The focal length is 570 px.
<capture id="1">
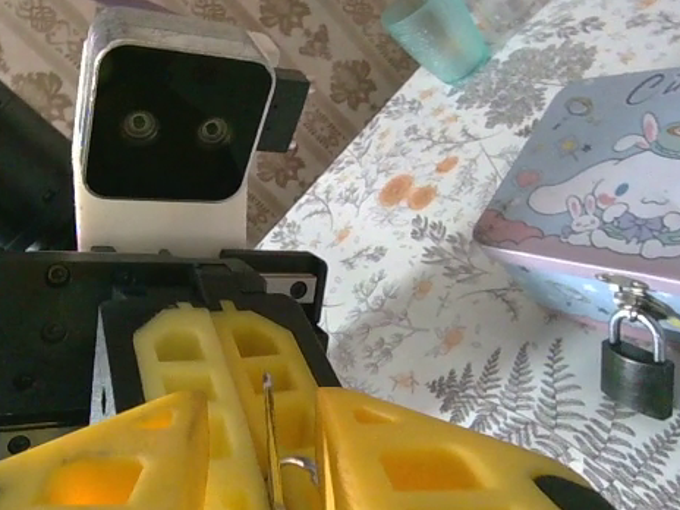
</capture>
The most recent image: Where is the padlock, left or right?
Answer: Right
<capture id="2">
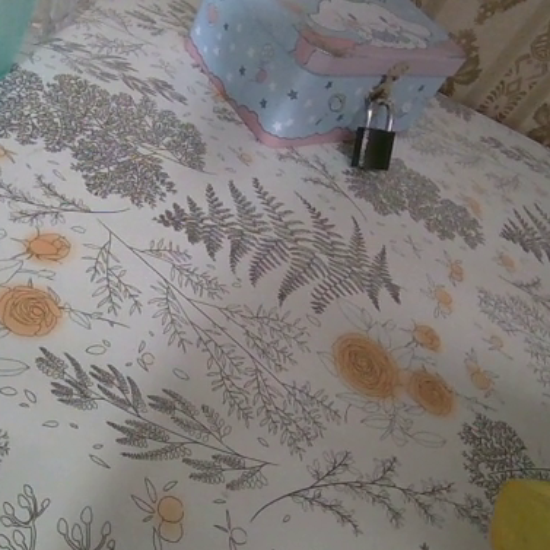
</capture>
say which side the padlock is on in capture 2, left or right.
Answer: Right
